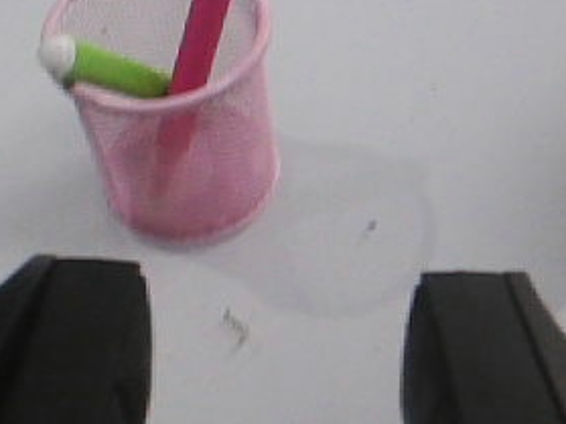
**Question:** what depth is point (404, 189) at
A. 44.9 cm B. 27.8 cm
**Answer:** A. 44.9 cm

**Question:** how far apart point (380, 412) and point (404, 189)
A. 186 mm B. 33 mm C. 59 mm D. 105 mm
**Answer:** D. 105 mm

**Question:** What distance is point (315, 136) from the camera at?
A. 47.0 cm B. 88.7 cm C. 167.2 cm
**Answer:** A. 47.0 cm

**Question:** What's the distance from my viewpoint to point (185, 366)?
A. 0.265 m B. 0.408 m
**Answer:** B. 0.408 m

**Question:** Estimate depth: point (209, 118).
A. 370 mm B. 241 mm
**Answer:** A. 370 mm

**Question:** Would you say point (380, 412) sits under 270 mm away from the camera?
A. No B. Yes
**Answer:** A. No

